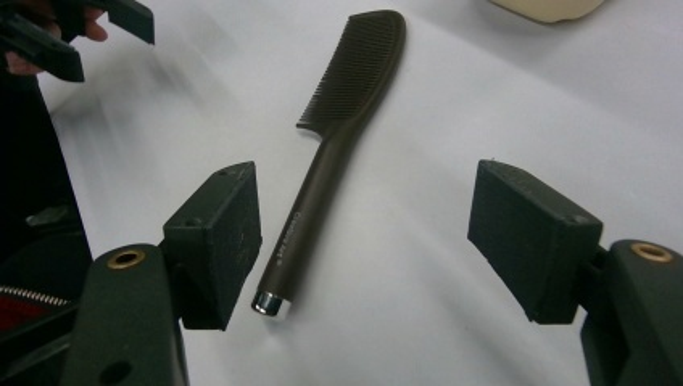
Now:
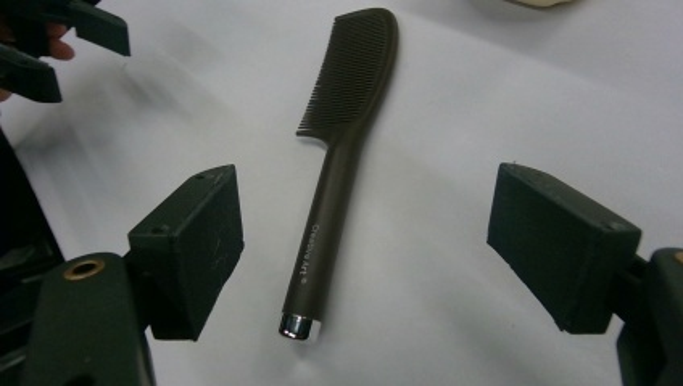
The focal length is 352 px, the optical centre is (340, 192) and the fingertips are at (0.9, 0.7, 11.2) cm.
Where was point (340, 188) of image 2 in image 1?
[326, 181]
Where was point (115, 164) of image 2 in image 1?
[133, 141]
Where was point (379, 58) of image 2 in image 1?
[383, 60]
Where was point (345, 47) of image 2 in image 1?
[354, 46]
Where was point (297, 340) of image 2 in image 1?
[267, 315]
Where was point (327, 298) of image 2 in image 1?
[302, 280]
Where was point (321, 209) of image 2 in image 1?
[305, 199]
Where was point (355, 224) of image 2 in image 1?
[337, 215]
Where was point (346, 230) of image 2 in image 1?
[329, 220]
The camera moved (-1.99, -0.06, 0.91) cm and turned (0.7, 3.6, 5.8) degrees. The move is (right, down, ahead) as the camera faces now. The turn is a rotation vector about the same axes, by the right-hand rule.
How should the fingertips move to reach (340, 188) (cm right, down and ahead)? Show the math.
Same point in image 1: (326, 181)
Lens distortion: small
With the camera's turn undone = (326, 181) rotated by (-0.7, -3.6, -5.8) degrees = (303, 188)
Parallax in x = 303 - 340 = -37 px
Pixels from centre = 303 - 340 = -37 px
Depth = (focal length * move right - pixels from centre * move ahead) / parallax = (352 * (-1.99) - (-37) * 0.91) / (-37) = (-700.48 - (-33.67)) / (-37) = -666.81 / (-37) = 18.0 cm
Right of the camera = (x - centre x) * depth / focal length = (340 - 340) * 18.0 / 352 = 0.0 cm
Down from the camera = (y - centre y) * depth / focal length = (188 - 192) * 18.0 / 352 = -0.2 cm
Offset = (right, down, depth) - fingertips = (0.0, -0.2, 18.0) - (0.9, 0.7, 11.2) = (-0.9, -0.9, 6.8) cm
If I closed now, would that point be between the fingertips? no
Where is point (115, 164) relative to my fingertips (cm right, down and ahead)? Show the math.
Same point in image 1: (133, 141)
Lens distortion: small
With the camera's turn undone = (133, 141) rotated by (-0.7, -3.6, -5.8) degrees = (98, 167)
Parallax in x = 98 - 115 = -17 px
Pixels from centre = 98 - 340 = -242 px
Depth = (focal length * move right - pixels from centre * move ahead) / parallax = (352 * (-1.99) - (-242) * 0.91) / (-17) = (-700.48 - (-220.22)) / (-17) = -480.26 / (-17) = 28.3 cm
Right of the camera: about -18.4 cm
Down from the camera: about -2.3 cm
Offset = (right, down, depth) - fingertips = (-18.4, -2.3, 28.3) - (0.9, 0.7, 11.2) = (-19.3, -3.0, 17.1) cm
If I closed now, would that point be between the fingertips? no
